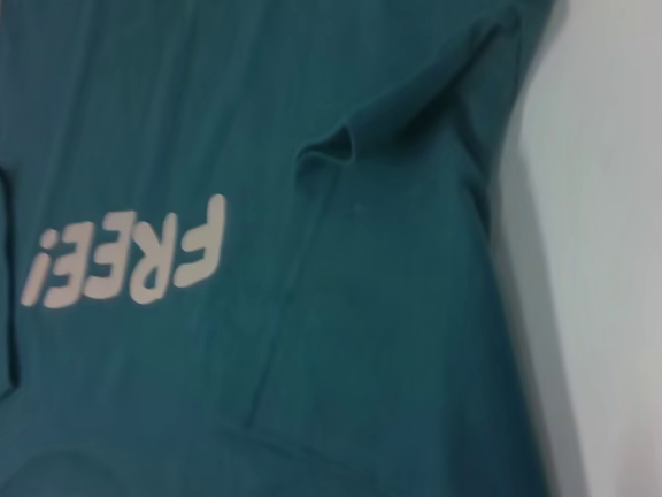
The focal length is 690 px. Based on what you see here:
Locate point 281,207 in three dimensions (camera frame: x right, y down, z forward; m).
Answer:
(-0.024, -0.019, 0.330)

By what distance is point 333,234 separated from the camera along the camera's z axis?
302 mm

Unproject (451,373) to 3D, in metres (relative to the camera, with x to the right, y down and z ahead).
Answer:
(0.042, 0.044, 0.246)

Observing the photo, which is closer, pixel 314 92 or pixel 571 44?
pixel 571 44

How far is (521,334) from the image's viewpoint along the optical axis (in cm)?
24.5

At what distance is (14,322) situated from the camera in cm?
44.6

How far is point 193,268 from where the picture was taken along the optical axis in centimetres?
35.7

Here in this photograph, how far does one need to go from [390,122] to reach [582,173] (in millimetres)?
78

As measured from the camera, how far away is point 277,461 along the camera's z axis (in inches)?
11.20

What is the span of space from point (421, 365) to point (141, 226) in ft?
0.68

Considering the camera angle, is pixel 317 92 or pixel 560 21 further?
pixel 317 92

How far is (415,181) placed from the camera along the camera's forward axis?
28.0 cm

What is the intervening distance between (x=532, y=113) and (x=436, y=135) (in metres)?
0.04

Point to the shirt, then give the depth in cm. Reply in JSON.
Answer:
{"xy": [303, 362], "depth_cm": 29.2}

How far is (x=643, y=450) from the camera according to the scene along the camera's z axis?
8.32 inches

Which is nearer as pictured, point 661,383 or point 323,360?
point 661,383

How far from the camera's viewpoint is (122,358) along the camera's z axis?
1.214ft

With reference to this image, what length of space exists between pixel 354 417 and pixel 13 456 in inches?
9.24
